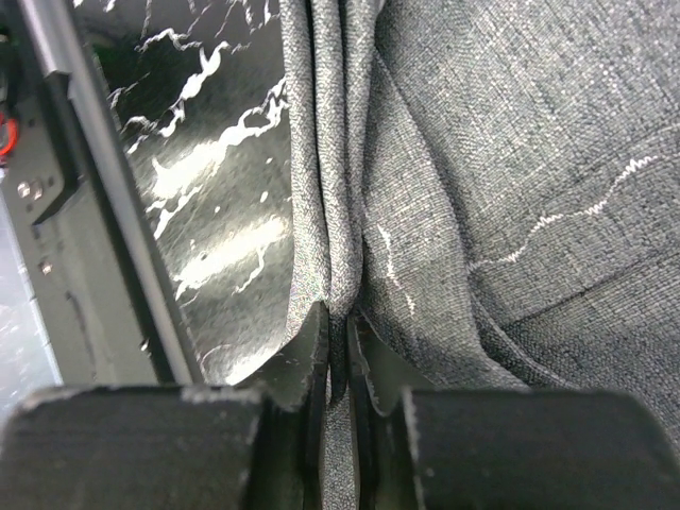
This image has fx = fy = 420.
Q1. What's nearer the camera in this picture, point (x=374, y=208) or point (x=534, y=85)?
(A) point (x=534, y=85)
(B) point (x=374, y=208)
A1. A

Q2. What's the length of the vector from point (x=188, y=227) to point (x=374, y=208)?
(A) 5.3cm
(B) 11.0cm
(C) 7.6cm
A2. B

Q3. Give the depth of point (x=262, y=137) relative to the camera.
(A) 17.1cm
(B) 26.5cm
A3. A

Q4. depth of point (x=188, y=227)
(A) 20.5cm
(B) 32.6cm
A4. A

Q5. Work out how far point (x=312, y=342) is from the camera's viewpoint.
(A) 10.6cm
(B) 6.2cm
A5. A

Q6. Taking depth into account, what's the distance between point (x=483, y=92) and point (x=262, y=137)?
(A) 4.2cm
(B) 6.1cm
(C) 9.0cm
A6. C

Q7. Compute the norm of the vector from point (x=534, y=85) to point (x=95, y=57).
(A) 23.1cm
(B) 14.6cm
A7. A

